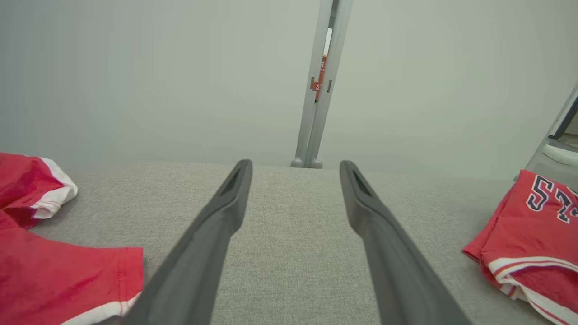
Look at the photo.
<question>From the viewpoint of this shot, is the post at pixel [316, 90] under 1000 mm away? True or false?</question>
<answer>true</answer>
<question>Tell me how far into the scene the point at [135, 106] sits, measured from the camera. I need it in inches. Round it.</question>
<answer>24 in</answer>
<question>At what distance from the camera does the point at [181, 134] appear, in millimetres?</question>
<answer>655 mm</answer>
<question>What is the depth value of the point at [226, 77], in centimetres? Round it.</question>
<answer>60 cm</answer>
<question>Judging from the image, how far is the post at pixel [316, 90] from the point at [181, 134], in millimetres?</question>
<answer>422 mm</answer>
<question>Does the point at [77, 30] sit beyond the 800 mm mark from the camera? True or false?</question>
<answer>false</answer>
